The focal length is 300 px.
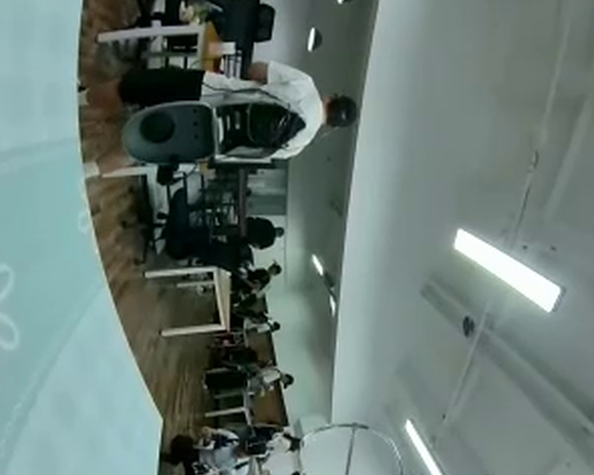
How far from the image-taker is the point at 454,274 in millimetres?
3653

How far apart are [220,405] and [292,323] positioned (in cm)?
193.2

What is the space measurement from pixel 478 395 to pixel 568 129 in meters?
3.194

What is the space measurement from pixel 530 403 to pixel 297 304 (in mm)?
4307

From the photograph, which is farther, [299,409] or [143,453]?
[299,409]

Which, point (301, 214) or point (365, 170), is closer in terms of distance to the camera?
point (365, 170)

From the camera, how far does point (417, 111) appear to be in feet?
11.532

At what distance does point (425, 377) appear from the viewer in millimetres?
3884

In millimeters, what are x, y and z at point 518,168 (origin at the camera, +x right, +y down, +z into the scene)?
(2326, -927, 2879)

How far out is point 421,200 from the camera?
378.6 centimetres

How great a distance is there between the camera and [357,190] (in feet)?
12.010

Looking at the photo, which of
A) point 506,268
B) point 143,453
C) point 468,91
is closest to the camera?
point 143,453

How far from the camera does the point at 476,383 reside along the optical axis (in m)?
2.959

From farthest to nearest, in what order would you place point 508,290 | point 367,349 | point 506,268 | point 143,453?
1. point 367,349
2. point 508,290
3. point 506,268
4. point 143,453

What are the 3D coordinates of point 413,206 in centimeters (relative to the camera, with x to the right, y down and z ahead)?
(145.2, -45.2, 380.2)

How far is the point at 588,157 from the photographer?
2.054m

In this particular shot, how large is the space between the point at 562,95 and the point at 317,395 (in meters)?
5.210

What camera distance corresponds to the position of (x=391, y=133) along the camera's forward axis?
3.555 m

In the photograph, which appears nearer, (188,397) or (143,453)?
(143,453)

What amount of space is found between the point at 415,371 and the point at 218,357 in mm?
3553

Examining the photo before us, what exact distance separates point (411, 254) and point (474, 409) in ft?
7.421

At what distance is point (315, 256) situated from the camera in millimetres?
6495

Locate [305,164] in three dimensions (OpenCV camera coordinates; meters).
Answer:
(0.132, -1.447, 6.318)
